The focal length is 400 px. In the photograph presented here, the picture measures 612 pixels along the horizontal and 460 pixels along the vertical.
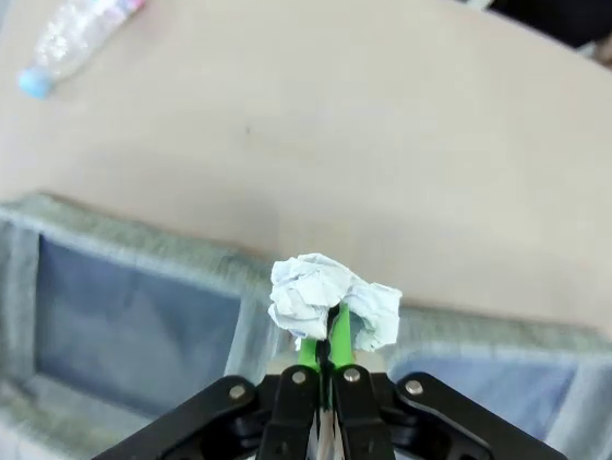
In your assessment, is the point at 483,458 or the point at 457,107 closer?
the point at 483,458

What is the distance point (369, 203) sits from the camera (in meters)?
0.322

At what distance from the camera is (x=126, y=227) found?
0.304m

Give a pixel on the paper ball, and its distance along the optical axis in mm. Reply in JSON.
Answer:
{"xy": [334, 301], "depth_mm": 138}

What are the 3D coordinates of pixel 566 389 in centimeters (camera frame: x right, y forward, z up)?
(28.0, 33.5, -17.1)

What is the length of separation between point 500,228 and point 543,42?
18.9cm

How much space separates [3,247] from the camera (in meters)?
0.305

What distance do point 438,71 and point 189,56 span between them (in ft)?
0.704

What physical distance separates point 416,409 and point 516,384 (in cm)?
32.1

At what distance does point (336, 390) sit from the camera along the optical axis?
0.104 m

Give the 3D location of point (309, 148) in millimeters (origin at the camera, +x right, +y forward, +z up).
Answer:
(3, 318, 67)

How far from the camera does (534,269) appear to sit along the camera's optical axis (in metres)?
0.327

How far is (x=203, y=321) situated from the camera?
0.330 m

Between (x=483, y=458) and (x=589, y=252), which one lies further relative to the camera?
(x=589, y=252)

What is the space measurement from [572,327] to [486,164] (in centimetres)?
19.6

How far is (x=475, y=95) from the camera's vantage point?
1.017 ft

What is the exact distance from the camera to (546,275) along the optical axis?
327mm
